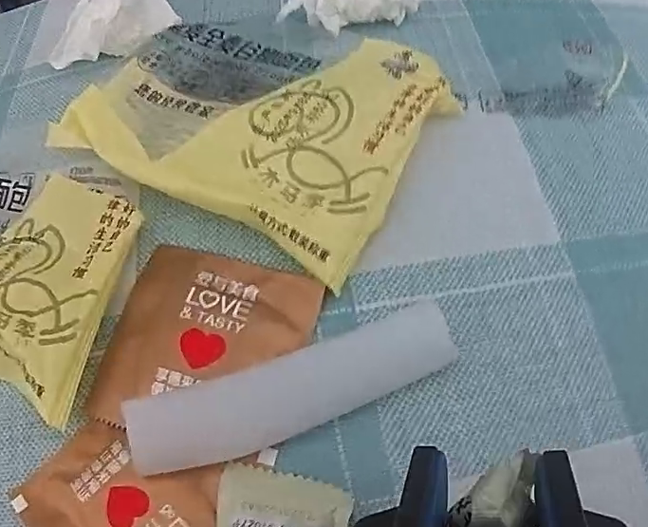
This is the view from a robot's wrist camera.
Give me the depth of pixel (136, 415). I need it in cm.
15.1 centimeters
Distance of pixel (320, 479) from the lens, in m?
0.156 meters
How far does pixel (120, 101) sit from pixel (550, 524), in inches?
8.0 inches
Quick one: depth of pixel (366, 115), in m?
0.199 meters
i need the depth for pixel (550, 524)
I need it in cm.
8.3 centimeters
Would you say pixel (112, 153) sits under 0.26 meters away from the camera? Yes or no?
yes
